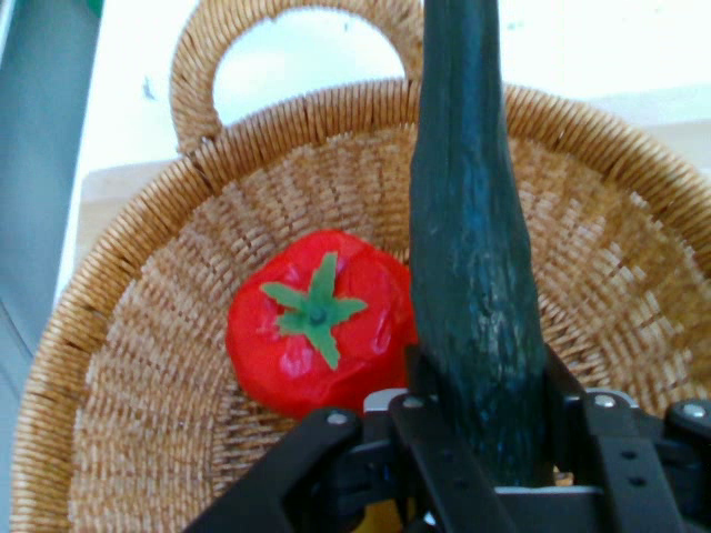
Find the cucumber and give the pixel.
(472, 257)
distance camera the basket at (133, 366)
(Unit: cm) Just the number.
28.2
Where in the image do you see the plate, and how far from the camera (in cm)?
not in the image
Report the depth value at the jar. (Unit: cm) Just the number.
no jar in this image
